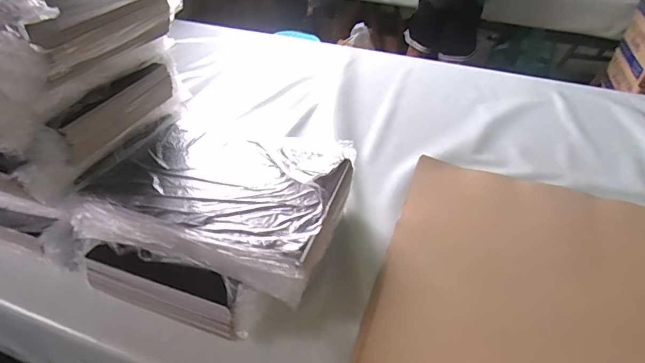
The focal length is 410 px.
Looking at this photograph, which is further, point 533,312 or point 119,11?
point 533,312

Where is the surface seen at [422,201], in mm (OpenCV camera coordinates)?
(196, 39, 803)

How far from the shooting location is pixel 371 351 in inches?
24.75

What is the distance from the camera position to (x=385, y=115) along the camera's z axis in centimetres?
104.3

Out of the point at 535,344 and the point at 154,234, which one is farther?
the point at 535,344

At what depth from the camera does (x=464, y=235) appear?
30.43 inches

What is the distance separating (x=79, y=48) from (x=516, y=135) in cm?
92.9

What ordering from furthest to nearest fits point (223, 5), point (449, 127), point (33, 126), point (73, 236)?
1. point (223, 5)
2. point (449, 127)
3. point (73, 236)
4. point (33, 126)

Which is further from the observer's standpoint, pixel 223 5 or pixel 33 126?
pixel 223 5

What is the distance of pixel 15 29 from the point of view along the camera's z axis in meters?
0.486

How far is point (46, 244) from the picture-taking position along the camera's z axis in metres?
0.646

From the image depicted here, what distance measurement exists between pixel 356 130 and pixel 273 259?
0.538 meters

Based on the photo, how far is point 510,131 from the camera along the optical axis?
1.031 meters

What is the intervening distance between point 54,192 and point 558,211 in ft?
2.886

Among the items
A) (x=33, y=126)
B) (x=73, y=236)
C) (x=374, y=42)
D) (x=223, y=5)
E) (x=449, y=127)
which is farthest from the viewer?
(x=374, y=42)

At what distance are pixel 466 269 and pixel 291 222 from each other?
37.6 centimetres

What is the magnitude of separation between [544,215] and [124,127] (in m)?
0.769

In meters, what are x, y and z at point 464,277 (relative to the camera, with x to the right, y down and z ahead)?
(0.269, 0.183, 0.776)

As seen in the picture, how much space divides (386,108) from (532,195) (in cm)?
42.1

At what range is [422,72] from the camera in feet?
4.062

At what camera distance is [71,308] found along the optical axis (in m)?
0.628

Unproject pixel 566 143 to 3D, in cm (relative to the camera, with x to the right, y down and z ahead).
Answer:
(59.1, -9.2, 99.0)

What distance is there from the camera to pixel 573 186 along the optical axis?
895 millimetres
